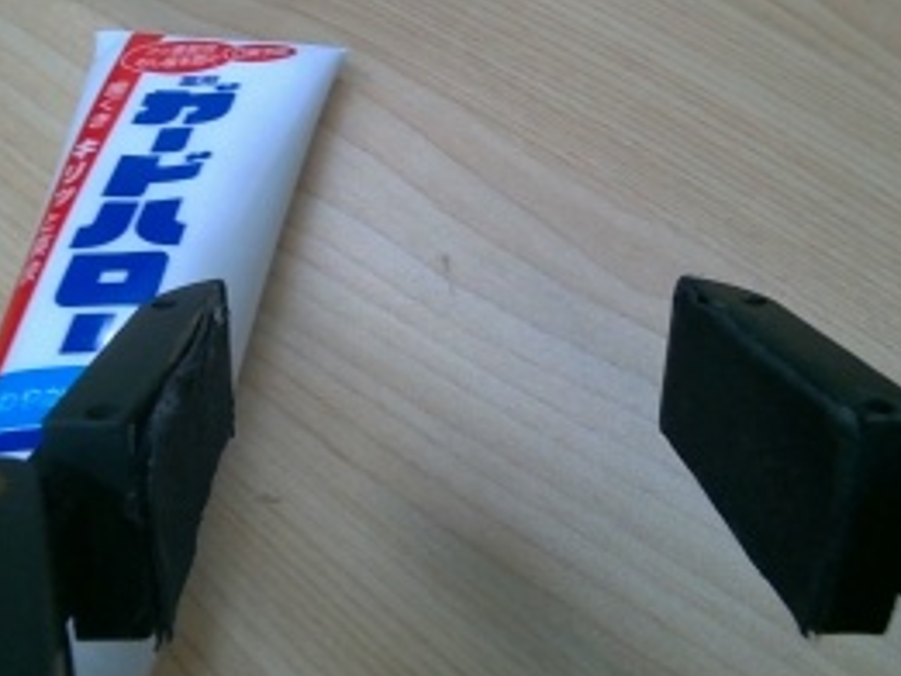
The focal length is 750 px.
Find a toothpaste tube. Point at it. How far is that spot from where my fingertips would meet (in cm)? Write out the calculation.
Where the fingertips would meet: at (444, 319), depth ≈ 11.2 cm
Toothpaste tube: at (201, 105), depth ≈ 15.9 cm
Ahead = object depth - fingertip depth = 15.9 - 11.2 = 4.7 cm
Right of the fingertips ≈ -4.8 cm
Down from the fingertips ≈ -4.3 cm
Distance = √(ahead² + right² + down²) = √(4.7² + (-4.8)² + (-4.3)²) = 8.0 cm
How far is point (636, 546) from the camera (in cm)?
14.2
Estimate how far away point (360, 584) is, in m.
0.138
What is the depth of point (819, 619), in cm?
7.0
